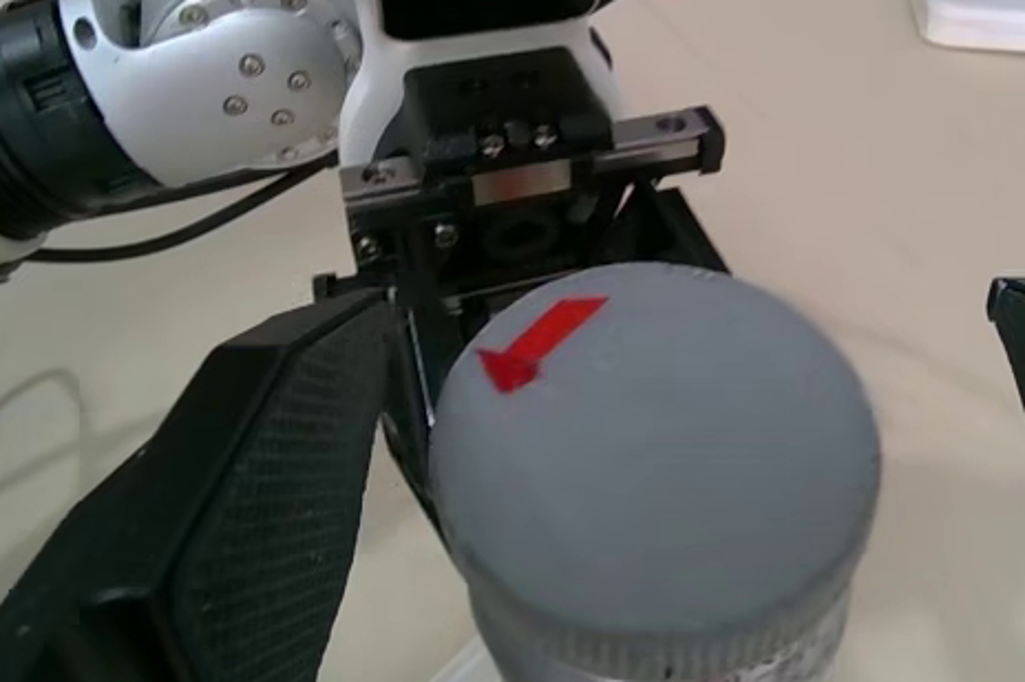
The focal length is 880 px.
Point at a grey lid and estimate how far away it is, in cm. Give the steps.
Position in the image: (657, 506)
Edge pixels: (431, 471), (878, 471)
Apparent span = 878 - 431 = 447 px
Physical span ≈ 4.2 cm
Depth = focal length · physical span / apparent span = 880 · 4.2 / 447 = 8.3 cm
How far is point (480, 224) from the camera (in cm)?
16.5
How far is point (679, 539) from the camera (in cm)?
8.0
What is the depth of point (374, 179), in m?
0.15
